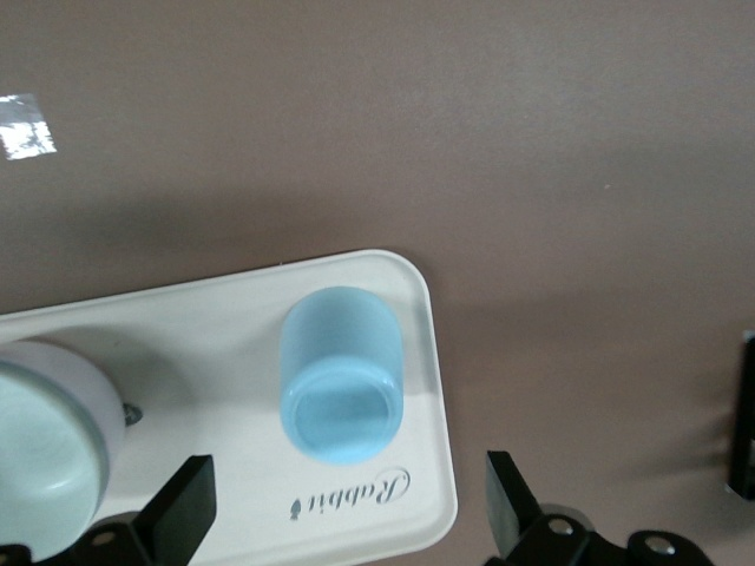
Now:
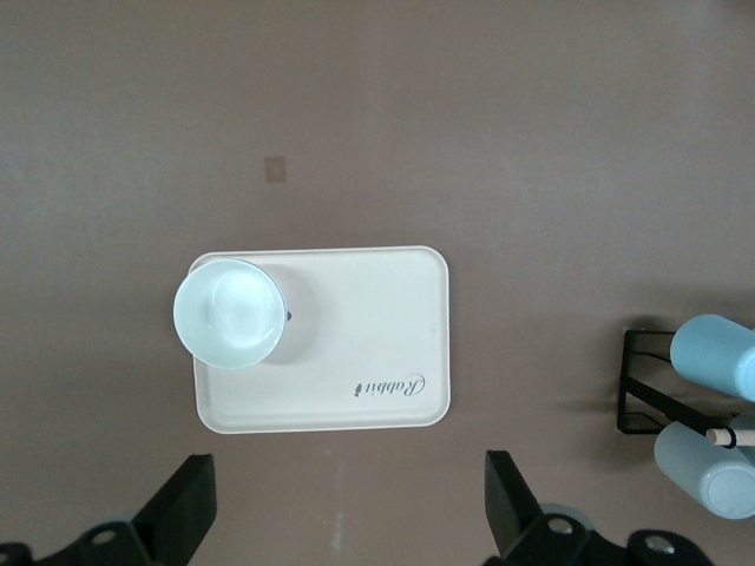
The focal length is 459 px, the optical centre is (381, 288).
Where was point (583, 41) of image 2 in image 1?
out of view
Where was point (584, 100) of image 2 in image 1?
out of view
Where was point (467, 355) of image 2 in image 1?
[479, 422]
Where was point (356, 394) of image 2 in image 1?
[294, 516]
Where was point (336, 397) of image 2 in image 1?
[261, 528]
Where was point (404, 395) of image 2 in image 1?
[377, 504]
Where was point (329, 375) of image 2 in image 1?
[239, 496]
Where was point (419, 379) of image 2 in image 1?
[399, 474]
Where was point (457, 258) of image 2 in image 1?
[441, 260]
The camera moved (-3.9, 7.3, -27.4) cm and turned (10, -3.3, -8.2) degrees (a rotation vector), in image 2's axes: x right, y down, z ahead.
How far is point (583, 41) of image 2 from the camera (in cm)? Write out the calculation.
Same point in image 1: out of view, so can't triangulate
Depth by eye ≈ 52.6 cm
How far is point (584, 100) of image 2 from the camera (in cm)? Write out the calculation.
Same point in image 1: out of view, so can't triangulate
Depth by eye ≈ 53.3 cm
